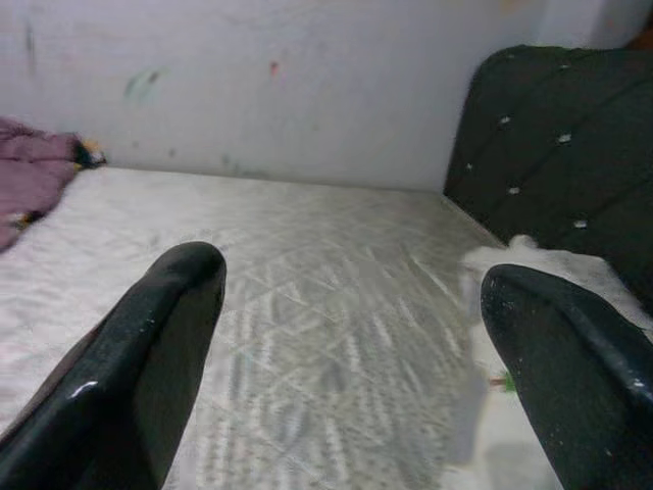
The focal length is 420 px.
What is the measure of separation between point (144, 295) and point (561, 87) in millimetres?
1277

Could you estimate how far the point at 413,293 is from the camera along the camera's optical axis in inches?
37.86

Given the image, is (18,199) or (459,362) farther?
(18,199)

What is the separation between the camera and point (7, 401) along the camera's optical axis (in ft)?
1.84

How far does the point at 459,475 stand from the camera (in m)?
0.53

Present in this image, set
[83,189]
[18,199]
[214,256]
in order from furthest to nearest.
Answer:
[83,189], [18,199], [214,256]

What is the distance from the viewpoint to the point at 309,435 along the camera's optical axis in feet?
1.89

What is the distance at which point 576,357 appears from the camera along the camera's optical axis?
6.9 centimetres

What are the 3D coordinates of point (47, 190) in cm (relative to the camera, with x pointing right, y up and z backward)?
(-77.0, 14.5, -112.1)

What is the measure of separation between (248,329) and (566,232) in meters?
0.83

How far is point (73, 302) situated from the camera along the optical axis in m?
0.77

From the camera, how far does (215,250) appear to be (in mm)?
98

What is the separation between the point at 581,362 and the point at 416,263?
1.05m

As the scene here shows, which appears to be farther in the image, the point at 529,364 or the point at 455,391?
the point at 455,391

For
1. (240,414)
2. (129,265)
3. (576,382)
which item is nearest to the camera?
(576,382)

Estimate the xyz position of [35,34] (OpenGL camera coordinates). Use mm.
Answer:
(-906, 645, -1269)

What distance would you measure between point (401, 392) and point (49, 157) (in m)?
1.27

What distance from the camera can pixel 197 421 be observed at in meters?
0.57

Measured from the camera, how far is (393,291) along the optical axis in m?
0.96

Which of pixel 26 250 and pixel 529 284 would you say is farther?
pixel 26 250

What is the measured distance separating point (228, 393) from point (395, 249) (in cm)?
67.1

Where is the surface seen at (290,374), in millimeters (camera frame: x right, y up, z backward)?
(-64, -215, -676)

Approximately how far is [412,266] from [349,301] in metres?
0.26
